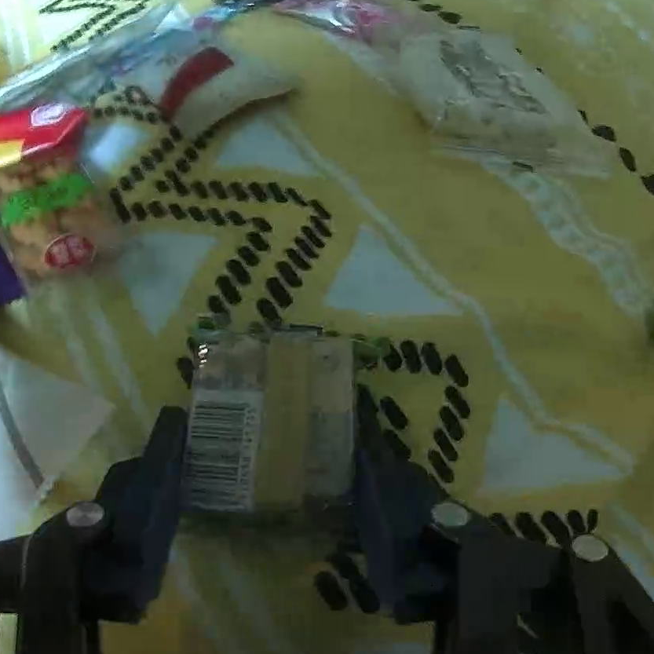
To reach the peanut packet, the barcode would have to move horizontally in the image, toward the left.
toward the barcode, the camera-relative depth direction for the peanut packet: closer
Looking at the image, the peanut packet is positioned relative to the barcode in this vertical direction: up.
